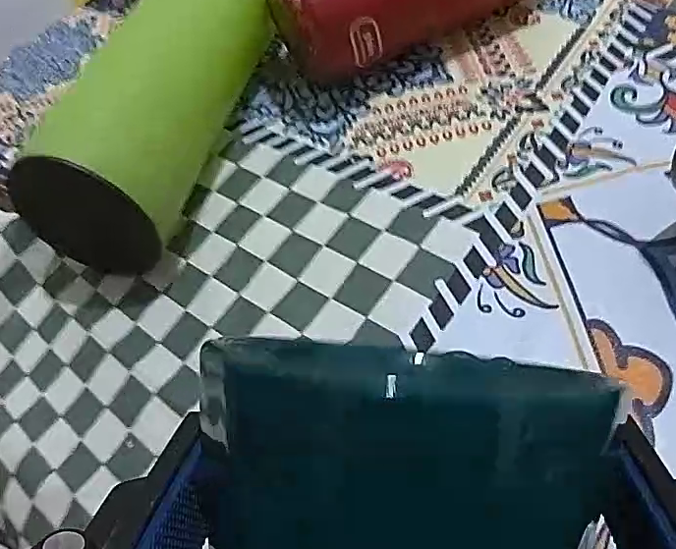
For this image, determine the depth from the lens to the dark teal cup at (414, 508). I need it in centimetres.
8.8

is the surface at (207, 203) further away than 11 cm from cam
Yes

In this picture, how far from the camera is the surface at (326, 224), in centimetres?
21.0

